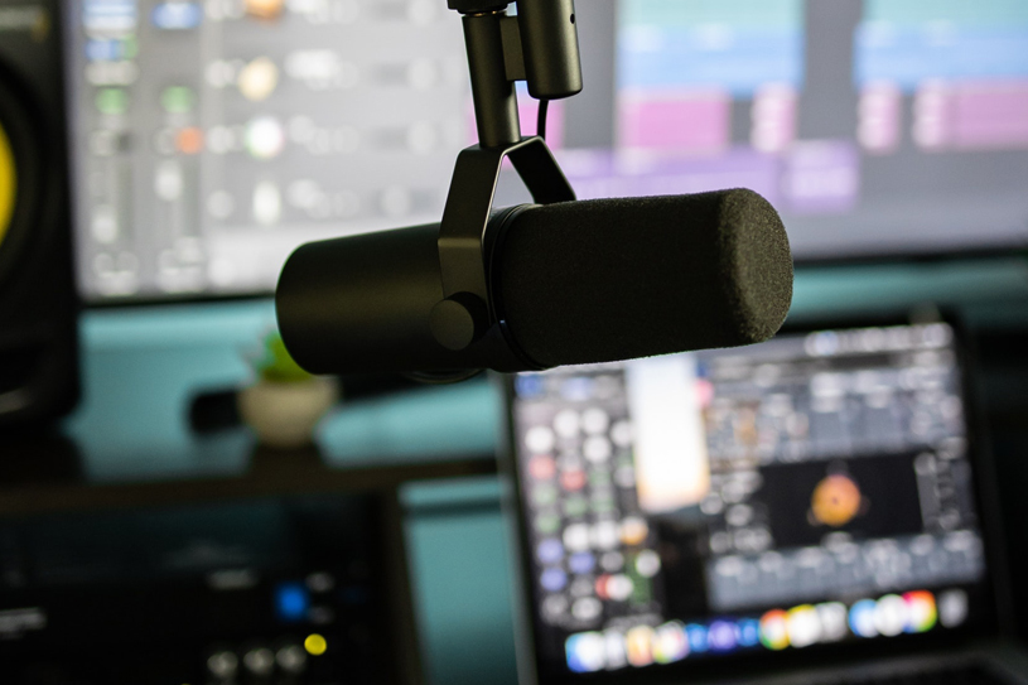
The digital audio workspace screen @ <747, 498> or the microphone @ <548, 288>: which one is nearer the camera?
microphone

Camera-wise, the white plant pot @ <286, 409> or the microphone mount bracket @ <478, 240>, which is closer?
microphone mount bracket

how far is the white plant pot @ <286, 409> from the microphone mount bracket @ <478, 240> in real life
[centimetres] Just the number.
49.5

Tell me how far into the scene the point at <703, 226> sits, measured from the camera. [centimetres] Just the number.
47.2

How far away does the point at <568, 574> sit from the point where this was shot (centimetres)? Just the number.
97.9

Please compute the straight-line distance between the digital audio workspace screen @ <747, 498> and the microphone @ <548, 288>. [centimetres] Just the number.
54.2

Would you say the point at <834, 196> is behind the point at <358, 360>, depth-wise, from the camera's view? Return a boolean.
True

